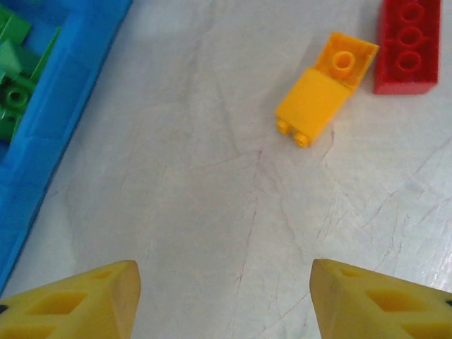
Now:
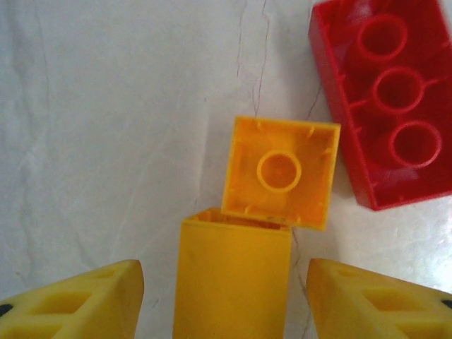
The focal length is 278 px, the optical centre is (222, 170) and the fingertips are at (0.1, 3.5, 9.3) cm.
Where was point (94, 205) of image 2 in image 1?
[234, 69]
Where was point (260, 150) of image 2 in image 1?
[338, 49]
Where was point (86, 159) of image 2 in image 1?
[236, 44]
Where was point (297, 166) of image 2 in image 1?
[353, 60]
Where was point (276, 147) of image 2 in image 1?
[345, 52]
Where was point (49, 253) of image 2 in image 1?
[198, 89]
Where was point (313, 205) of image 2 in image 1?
[354, 79]
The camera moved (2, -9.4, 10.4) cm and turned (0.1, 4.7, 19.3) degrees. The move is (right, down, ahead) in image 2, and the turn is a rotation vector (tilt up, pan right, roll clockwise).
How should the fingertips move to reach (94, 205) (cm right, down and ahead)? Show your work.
Match in image 1: (234, 69)
Lens distortion: small
With the camera's turn undone = (234, 69) rotated by (-0.1, -4.7, -19.3) degrees = (177, 75)
Parallax in y = 75 - 205 = -130 px
Pixels from centre = 75 - 170 = -95 px
Depth = (focal length * move down - pixels from centre * move ahead) / parallax = (278 * (-9.4) - (-95) * 10.4) / (-130) = (-2613.2 - (-988)) / (-130) = -1625.2 / (-130) = 12.5 cm
Right of the camera = (x - centre x) * depth / focal length = (94 - 222) * 12.5 / 278 = -5.8 cm
Down from the camera = (y - centre y) * depth / focal length = (205 - 170) * 12.5 / 278 = 1.6 cm
Offset = (right, down, depth) - fingertips = (-5.8, 1.6, 12.5) - (0.1, 3.5, 9.3) = (-5.9, -1.9, 3.2) cm
Is that point where the fingertips would close? no
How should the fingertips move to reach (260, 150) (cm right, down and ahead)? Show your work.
Match in image 1: (338, 49)
Lens distortion: small
With the camera's turn undone = (338, 49) rotated by (-0.1, -4.7, -19.3) degrees = (268, 25)
Parallax in y = 25 - 150 = -125 px
Pixels from centre = 25 - 170 = -145 px
Depth = (focal length * move down - pixels from centre * move ahead) / parallax = (278 * (-9.4) - (-145) * 10.4) / (-125) = (-2613.2 - (-1508)) / (-125) = -1105.2 / (-125) = 8.8 cm
Right of the camera = (x - centre x) * depth / focal length = (260 - 222) * 8.8 / 278 = 1.2 cm
Down from the camera = (y - centre y) * depth / focal length = (150 - 170) * 8.8 / 278 = -0.6 cm
Offset = (right, down, depth) - fingertips = (1.2, -0.6, 8.8) - (0.1, 3.5, 9.3) = (1.1, -4.1, -0.5) cm
Is that point where the fingertips would close? no
